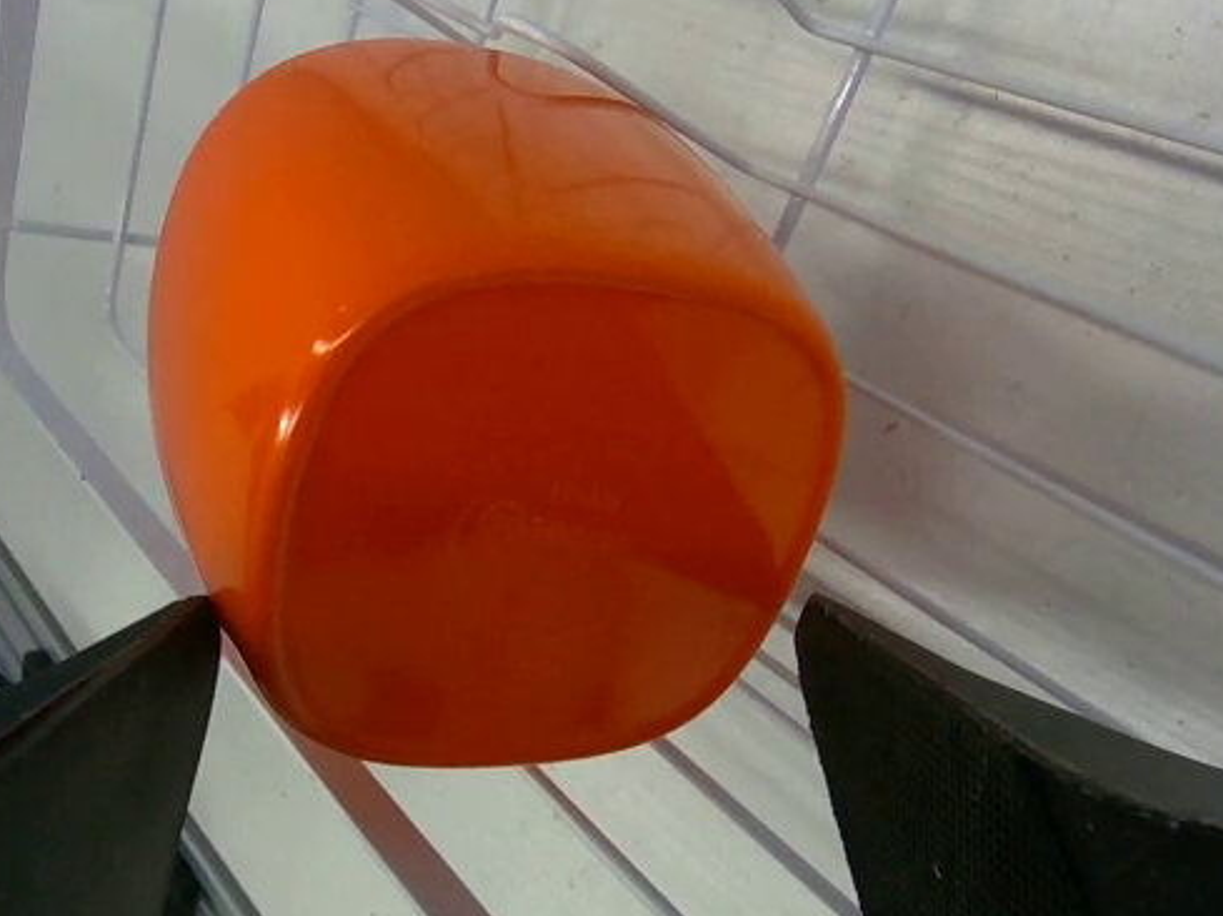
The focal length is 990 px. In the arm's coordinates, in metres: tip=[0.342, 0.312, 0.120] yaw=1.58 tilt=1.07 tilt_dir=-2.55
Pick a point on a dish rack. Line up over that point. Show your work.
Dish rack: at (1021, 259)
Spot straight below the gripper: (500, 594)
Offset right in the picture ≈ 0.040 m
Offset up in the picture ≈ 0.059 m
Picture right, in the arm's axes = (cos(yaw), sin(yaw)) = (cos(1.58), sin(1.58)) = (-0.009, 1.000)
Picture up, in the arm's axes = (-sin(yaw), cos(yaw)) = (-1.000, -0.009)
Move = offset right × picture right + offset up × picture up = 0.040 × (-0.009, 1.000) + 0.059 × (-1.000, -0.009) = (-0.059, 0.039) m
Goal = tip + move = (0.342, 0.312) + (-0.059, 0.039) = (0.283, 0.351) m
Length of the move = √((-0.059)² + 0.039²) = 0.071 m
Lined up already (within 0.02 m)? 0.071 ≥ 0.02, so no
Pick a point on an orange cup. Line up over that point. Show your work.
Orange cup: at (498, 391)
Spot straight below the gripper: (500, 594)
Offset right in the picture ≈ 0.024 m
Offset up in the picture ≈ 0.030 m
Picture right, in the arm's axes = (cos(yaw), sin(yaw)) = (cos(1.58), sin(1.58)) = (-0.009, 1.000)
Picture up, in the arm's axes = (-sin(yaw), cos(yaw)) = (-1.000, -0.009)
Move = offset right × picture right + offset up × picture up = 0.024 × (-0.009, 1.000) + 0.030 × (-1.000, -0.009) = (-0.030, 0.024) m
Goal = tip + move = (0.342, 0.312) + (-0.030, 0.024) = (0.312, 0.336) m
Length of the move = √((-0.030)² + 0.024²) = 0.038 m
Lined up already (within 0.02 m)? 0.038 ≥ 0.02, so no
